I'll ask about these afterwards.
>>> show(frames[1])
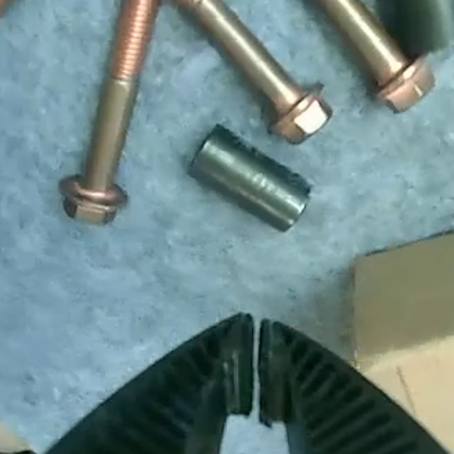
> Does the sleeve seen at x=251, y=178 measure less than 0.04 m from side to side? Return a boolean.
true
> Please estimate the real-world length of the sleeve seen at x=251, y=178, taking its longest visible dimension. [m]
0.035
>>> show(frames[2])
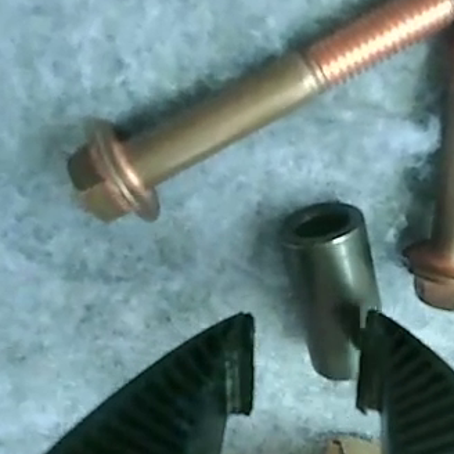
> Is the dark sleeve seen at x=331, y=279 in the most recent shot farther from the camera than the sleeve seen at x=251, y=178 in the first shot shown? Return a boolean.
false
